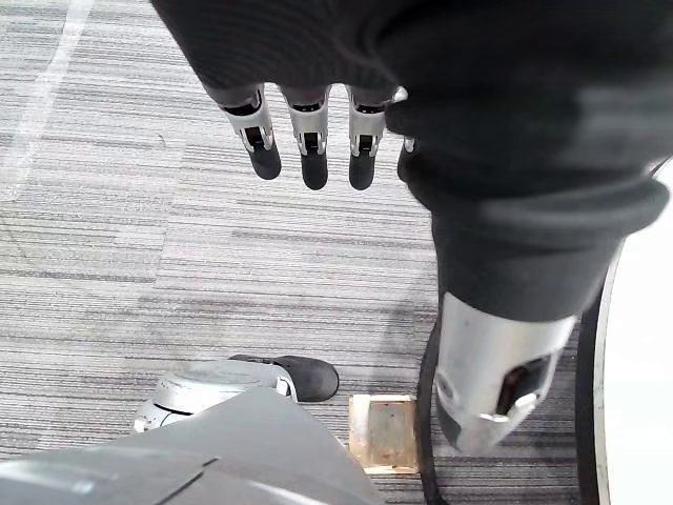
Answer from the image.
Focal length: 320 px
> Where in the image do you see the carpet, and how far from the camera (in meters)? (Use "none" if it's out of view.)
column 159, row 242, 0.588 meters
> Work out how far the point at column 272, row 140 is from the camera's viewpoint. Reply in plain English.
About 0.160 meters.
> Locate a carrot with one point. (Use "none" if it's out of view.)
none
